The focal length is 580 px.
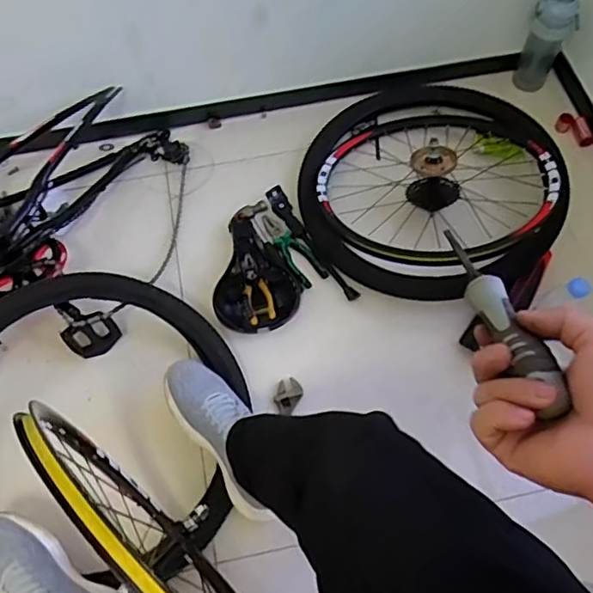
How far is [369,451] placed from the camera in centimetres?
51.3

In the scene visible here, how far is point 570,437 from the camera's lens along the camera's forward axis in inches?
13.32

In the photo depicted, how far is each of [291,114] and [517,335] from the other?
100.7cm

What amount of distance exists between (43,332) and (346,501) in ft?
2.557

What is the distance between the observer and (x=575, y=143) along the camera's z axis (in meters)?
1.245

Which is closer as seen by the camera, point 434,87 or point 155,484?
point 155,484

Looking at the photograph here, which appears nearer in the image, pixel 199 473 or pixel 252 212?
pixel 199 473

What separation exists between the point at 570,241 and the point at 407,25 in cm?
56.3

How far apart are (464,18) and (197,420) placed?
3.170 ft

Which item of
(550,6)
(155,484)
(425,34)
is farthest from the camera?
(425,34)

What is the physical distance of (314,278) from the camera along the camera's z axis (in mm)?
1113

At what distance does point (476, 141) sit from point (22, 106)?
0.974 meters

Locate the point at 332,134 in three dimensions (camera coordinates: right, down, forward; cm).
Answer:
(7.6, -34.7, 123.1)

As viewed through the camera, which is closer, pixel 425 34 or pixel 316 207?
pixel 316 207

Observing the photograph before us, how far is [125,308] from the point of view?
1061 mm

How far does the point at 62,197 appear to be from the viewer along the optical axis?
122.1 cm

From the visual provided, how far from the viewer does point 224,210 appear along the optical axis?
46.06 inches

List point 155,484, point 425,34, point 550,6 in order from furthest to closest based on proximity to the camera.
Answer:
point 425,34 → point 550,6 → point 155,484

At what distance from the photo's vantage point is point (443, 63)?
4.208ft

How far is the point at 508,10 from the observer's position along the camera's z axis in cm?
116.7

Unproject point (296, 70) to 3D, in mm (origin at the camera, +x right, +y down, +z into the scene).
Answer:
(-1, -489, 1248)

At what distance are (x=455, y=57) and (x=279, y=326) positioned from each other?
28.54 inches

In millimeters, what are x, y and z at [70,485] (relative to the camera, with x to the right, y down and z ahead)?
(-197, 165, 503)
